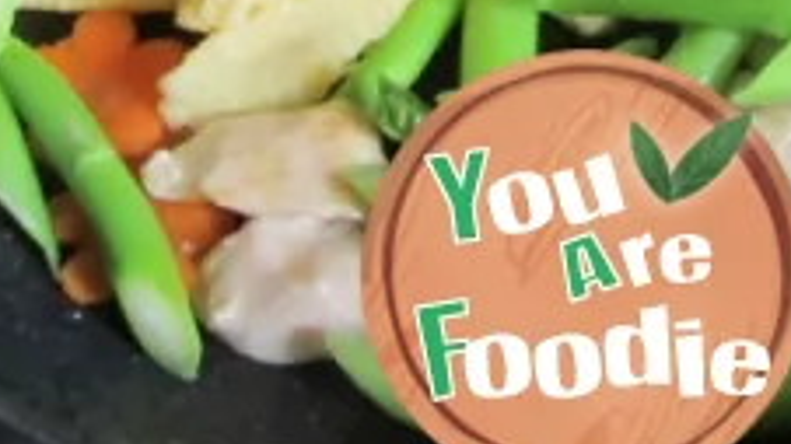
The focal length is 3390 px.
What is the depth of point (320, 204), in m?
0.445
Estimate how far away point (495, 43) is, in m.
0.459
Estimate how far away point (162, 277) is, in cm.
44.3
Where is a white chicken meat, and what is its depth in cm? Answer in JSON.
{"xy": [271, 162], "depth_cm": 44.9}
